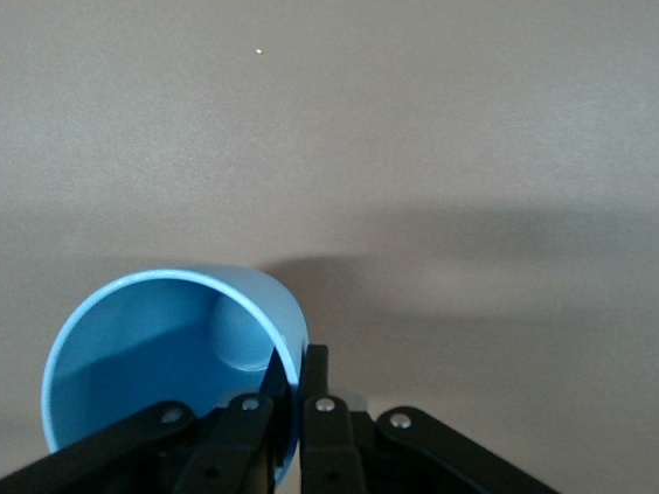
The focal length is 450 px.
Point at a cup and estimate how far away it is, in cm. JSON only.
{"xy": [186, 335], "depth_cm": 20.1}
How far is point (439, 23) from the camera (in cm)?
24.2
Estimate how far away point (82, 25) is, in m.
0.244
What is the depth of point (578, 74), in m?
0.242
